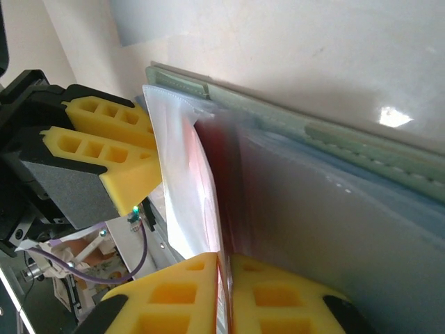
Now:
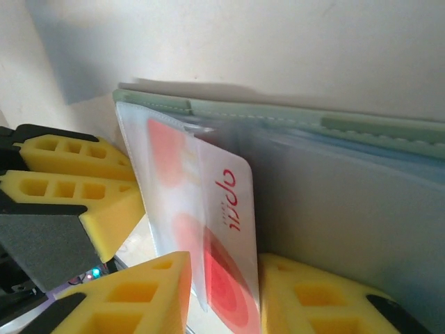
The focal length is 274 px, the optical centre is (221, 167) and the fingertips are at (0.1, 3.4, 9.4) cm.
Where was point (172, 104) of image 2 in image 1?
[194, 86]
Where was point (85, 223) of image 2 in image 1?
[105, 181]
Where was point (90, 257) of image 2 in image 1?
[110, 210]
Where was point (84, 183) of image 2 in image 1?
[111, 146]
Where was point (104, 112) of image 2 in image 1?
[141, 83]
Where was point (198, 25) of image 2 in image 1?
[210, 28]
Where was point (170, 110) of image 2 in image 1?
[190, 92]
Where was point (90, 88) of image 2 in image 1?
[132, 60]
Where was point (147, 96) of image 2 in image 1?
[172, 76]
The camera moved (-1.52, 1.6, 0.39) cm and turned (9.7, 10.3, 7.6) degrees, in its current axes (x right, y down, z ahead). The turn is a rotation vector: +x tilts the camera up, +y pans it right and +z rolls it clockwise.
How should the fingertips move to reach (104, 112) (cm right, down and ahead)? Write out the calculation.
In image 1: (141, 83)
Lens distortion: small
Corrected for the turn = (141, 83) rotated by (-9.7, -10.3, -7.6) degrees = (80, 142)
Shift in y = 142 - 112 = 30 px
Pixels from centre = 142 - 167 = -25 px
Depth = (focal length * move down - pixels from centre * move ahead) / shift = (274 * 1.6 - (-25) * 0.39) / 30 = (438.4 - (-9.75)) / 30 = 448.15 / 30 = 14.9 cm
Right of the camera = (x - centre x) * depth / focal length = (104 - 221) * 14.9 / 274 = -6.4 cm
Down from the camera = (y - centre y) * depth / focal length = (112 - 167) * 14.9 / 274 = -3.0 cm
Offset = (right, down, depth) - fingertips = (-6.4, -3.0, 14.9) - (0.1, 3.4, 9.4) = (-6.5, -6.4, 5.5) cm
Would closing now pinch that exact spot? no
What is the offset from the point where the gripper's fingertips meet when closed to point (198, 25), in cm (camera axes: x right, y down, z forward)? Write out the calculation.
In image 1: (210, 28)
Lens distortion: small
Corrected for the turn = (210, 28) rotated by (-9.7, -10.3, -7.6) degrees = (147, 85)
Shift in y = 85 - 25 = 60 px
Pixels from centre = 85 - 167 = -82 px
Depth = (focal length * move down - pixels from centre * move ahead) / shift = (274 * 1.6 - (-82) * 0.39) / 60 = (438.4 - (-31.98)) / 60 = 470.38 / 60 = 7.8 cm
Right of the camera = (x - centre x) * depth / focal length = (198 - 221) * 7.8 / 274 = -0.7 cm
Down from the camera = (y - centre y) * depth / focal length = (25 - 167) * 7.8 / 274 = -4.0 cm
Offset = (right, down, depth) - fingertips = (-0.7, -4.0, 7.8) - (0.1, 3.4, 9.4) = (-0.8, -7.4, -1.6) cm
Would closing now pinch that exact spot? no
